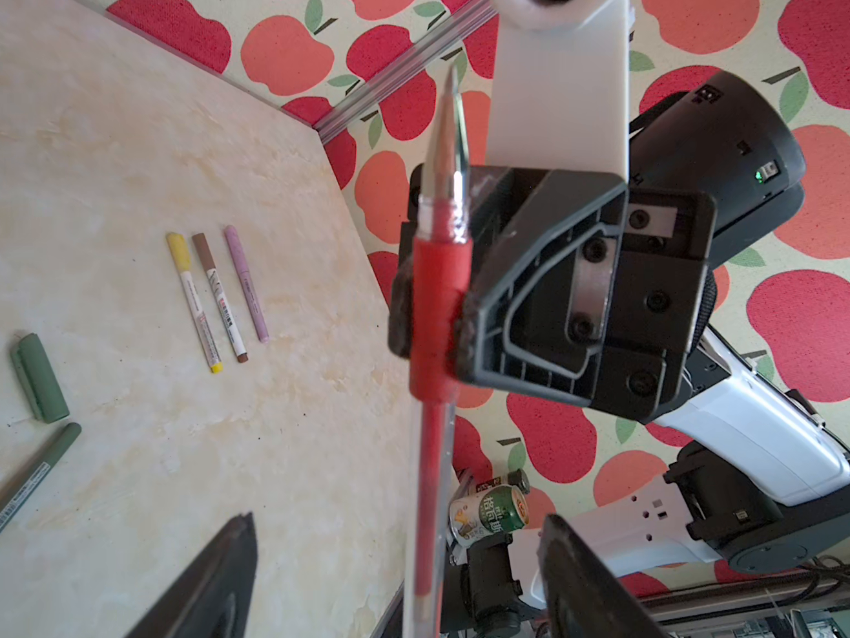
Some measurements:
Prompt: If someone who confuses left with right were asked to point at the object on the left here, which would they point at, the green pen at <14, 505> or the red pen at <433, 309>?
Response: The red pen.

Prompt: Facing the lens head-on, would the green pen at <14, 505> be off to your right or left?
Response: Right.

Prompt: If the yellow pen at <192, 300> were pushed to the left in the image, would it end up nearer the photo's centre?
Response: No.

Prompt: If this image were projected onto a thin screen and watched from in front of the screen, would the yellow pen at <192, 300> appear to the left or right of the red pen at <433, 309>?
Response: Left.

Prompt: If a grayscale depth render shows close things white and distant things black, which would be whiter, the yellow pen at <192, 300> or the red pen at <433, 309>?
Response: The red pen.

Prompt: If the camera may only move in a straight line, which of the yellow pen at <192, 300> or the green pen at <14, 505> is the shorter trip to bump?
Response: The green pen.

